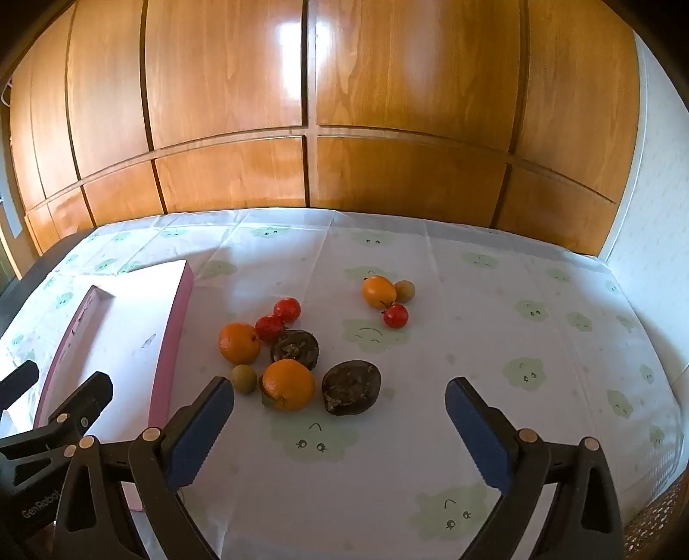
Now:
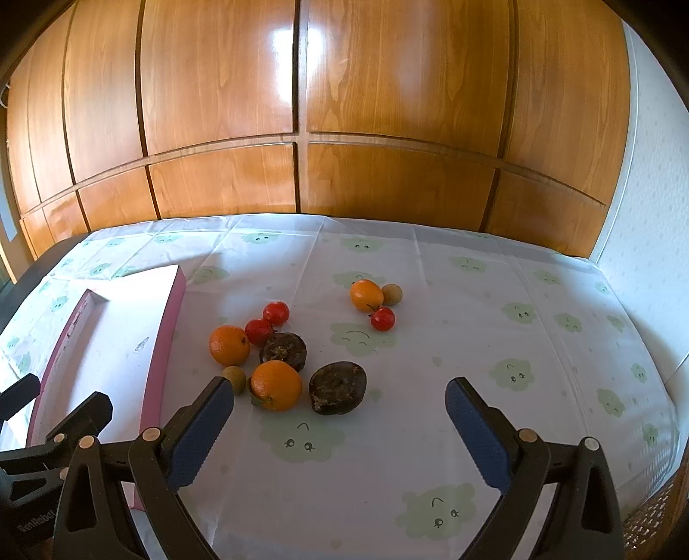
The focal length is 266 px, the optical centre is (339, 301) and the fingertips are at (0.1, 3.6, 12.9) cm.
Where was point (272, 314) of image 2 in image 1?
[282, 311]
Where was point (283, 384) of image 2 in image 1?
[295, 383]
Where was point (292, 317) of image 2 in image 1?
[303, 314]
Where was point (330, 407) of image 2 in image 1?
[343, 407]
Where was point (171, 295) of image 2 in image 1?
[178, 290]
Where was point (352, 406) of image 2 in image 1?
[366, 406]
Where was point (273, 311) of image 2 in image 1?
[284, 308]
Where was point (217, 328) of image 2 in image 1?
[226, 325]
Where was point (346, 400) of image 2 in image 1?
[360, 400]
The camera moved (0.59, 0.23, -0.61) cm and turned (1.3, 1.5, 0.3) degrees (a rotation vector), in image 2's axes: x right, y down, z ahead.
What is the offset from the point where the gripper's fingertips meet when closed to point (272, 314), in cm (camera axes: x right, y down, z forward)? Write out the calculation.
Match in image 1: (282, 311)
Lens distortion: small
With the camera's turn undone = (282, 311) rotated by (-1.3, -1.5, -0.3) degrees = (275, 317)
Disparity in x = 275 - 272 = 3 px, too small to triangulate
Depth ~ 26.5 cm
Right of the camera ~ -6.9 cm
Down from the camera ~ 1.3 cm
Offset = (right, down, depth) - fingertips = (-6.9, 1.3, 26.5) - (0.1, 3.6, 12.9) = (-7.0, -2.3, 13.6) cm
Would the fingertips close on that exact spot? no
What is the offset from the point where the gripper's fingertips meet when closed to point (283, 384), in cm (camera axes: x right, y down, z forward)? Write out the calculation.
Match in image 1: (295, 383)
Lens distortion: small
With the camera's turn undone = (295, 383) rotated by (-1.3, -1.5, -0.3) degrees = (288, 390)
Disparity in y = 390 - 384 = 6 px, too small to triangulate
Depth ~ 19.0 cm
Right of the camera ~ -4.2 cm
Down from the camera ~ 6.2 cm
Offset = (right, down, depth) - fingertips = (-4.2, 6.2, 19.0) - (0.1, 3.6, 12.9) = (-4.3, 2.6, 6.1) cm
Would the fingertips close on that exact spot? no
